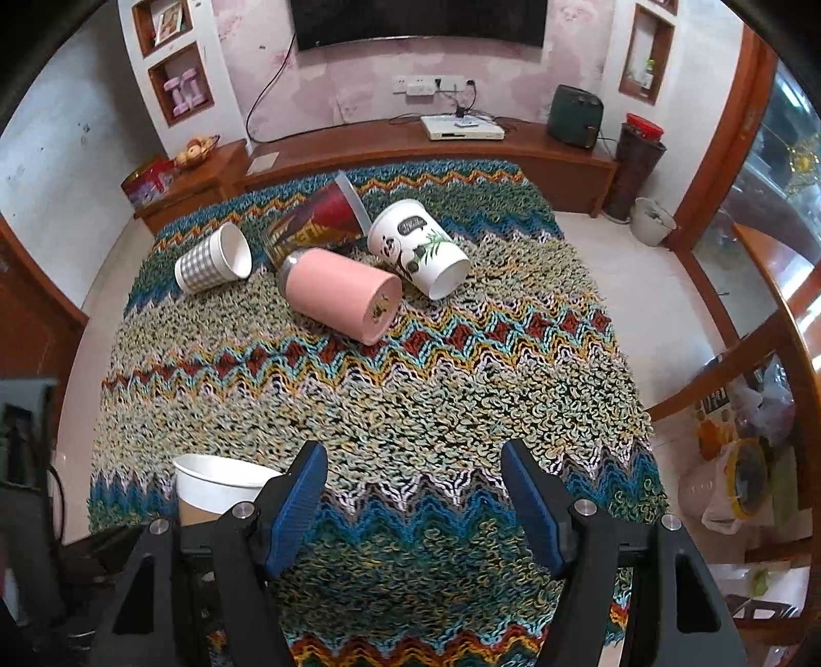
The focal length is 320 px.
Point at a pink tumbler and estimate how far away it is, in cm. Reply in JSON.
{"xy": [339, 294], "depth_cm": 24.6}
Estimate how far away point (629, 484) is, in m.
0.219
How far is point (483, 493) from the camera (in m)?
0.228
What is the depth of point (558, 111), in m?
0.999
